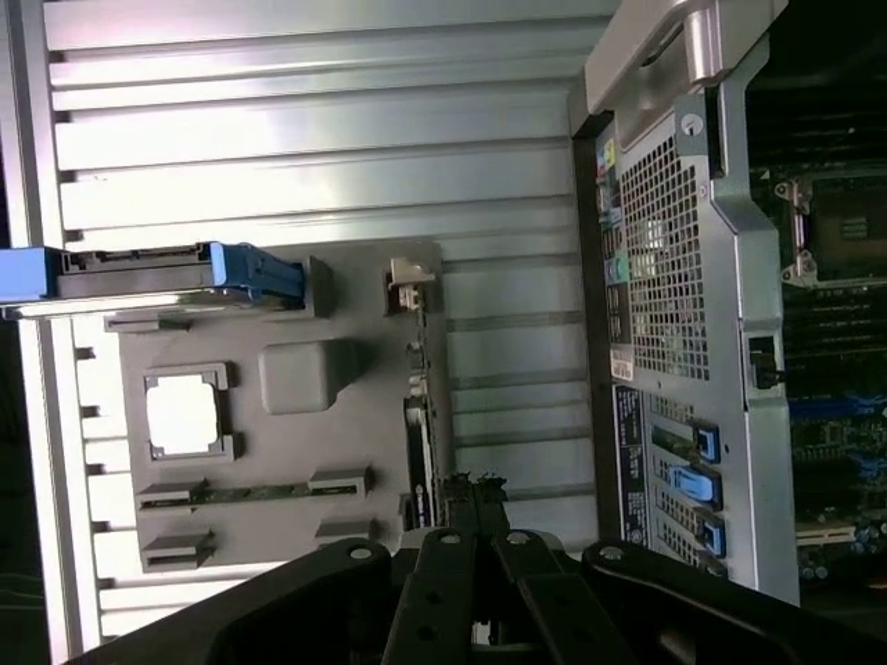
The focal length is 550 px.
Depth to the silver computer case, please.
0.248 metres
